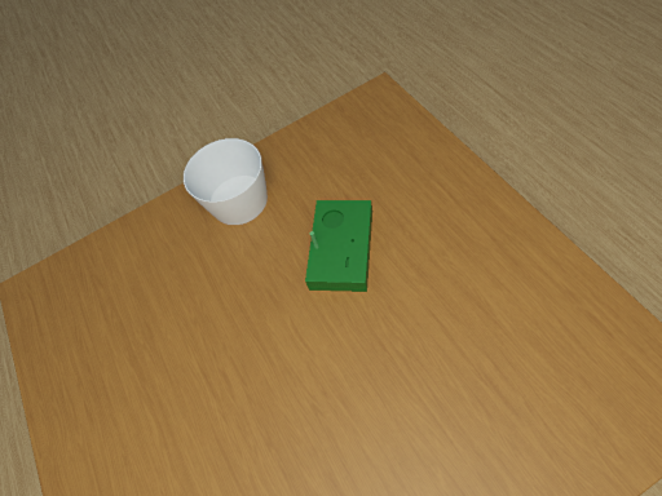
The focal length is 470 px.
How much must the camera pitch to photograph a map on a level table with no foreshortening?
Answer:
approx. 31 degrees
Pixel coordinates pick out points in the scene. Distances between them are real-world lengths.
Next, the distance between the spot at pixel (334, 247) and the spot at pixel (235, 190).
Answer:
approx. 307 mm
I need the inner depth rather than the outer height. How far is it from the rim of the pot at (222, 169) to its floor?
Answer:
approx. 107 mm
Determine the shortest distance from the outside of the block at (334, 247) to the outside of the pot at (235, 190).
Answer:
approx. 120 mm
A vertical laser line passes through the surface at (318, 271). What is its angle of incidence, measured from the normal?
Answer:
approx. 0 degrees
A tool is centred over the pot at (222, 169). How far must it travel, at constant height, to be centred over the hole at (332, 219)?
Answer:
approx. 247 mm
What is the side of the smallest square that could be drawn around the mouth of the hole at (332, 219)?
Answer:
approx. 46 mm
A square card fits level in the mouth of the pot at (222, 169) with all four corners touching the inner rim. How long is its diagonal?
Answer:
approx. 167 mm
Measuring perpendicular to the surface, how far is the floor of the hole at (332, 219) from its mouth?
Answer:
approx. 7 mm
